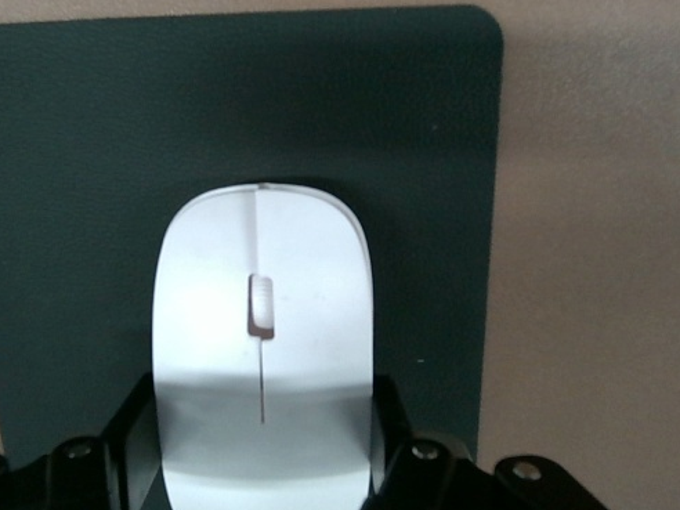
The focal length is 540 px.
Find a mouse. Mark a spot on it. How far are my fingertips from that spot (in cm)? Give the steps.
Where the fingertips would meet: pixel (266, 418), depth ≈ 16.4 cm
Mouse: pixel (263, 306), depth ≈ 13.5 cm
Forward = object depth − fingertip depth = 13.5 − 16.4 = -2.9 cm
Right of the fingertips ≈ 0.1 cm
Down from the fingertips ≈ -4.0 cm
Straight-line distance = √(forward² + right² + down²) = √((-2.9)² + 0.1² + (-4.0)²) = 4.9 cm
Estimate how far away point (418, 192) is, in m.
0.157
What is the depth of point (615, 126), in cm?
15.3
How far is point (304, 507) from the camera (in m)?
0.147
